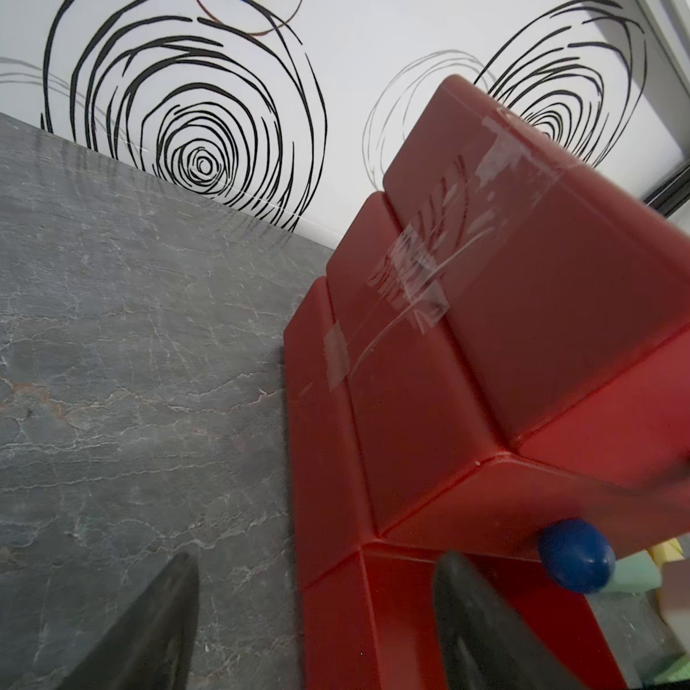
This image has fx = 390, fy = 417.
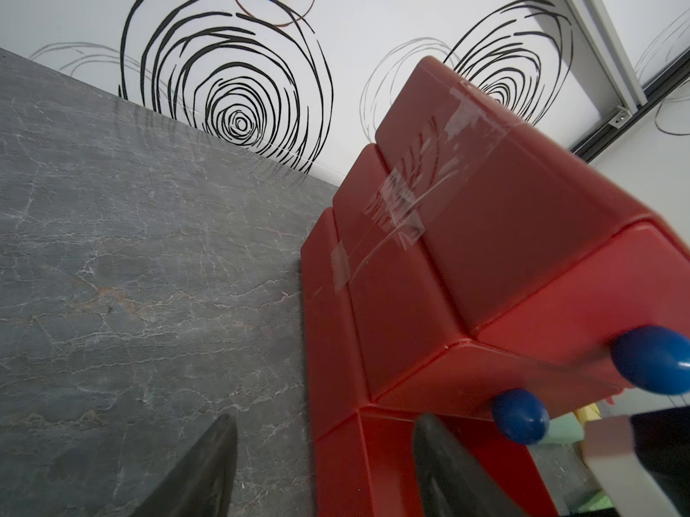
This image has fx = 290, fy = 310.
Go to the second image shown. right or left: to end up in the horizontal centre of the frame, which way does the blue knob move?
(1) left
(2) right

1

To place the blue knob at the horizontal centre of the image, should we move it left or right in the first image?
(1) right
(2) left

2

